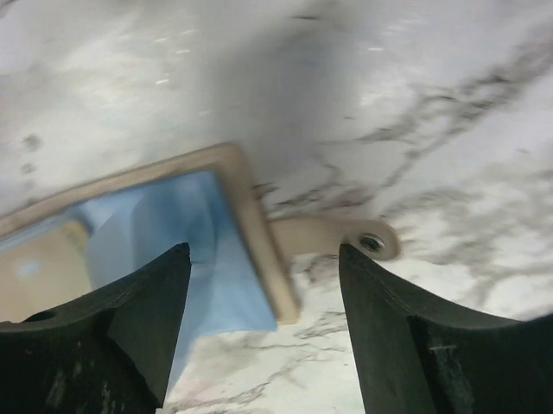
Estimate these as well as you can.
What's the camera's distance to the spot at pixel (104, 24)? 4.5 in
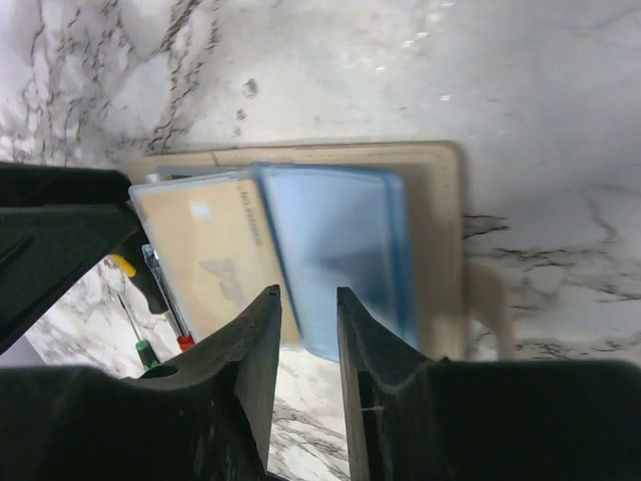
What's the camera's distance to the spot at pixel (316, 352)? 7.4 in
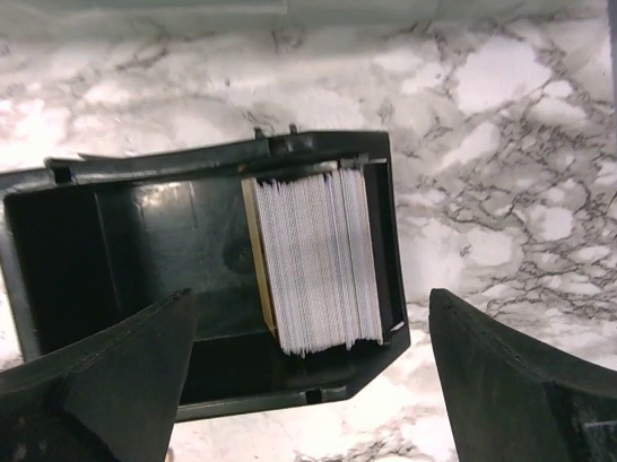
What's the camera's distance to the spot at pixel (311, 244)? 8.4 in
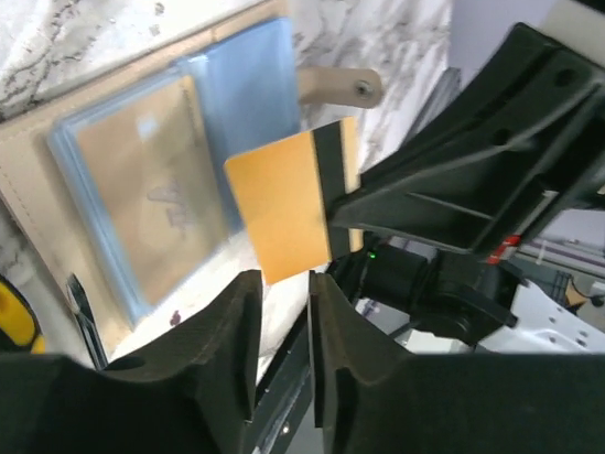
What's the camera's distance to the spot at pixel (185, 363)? 2.8 in
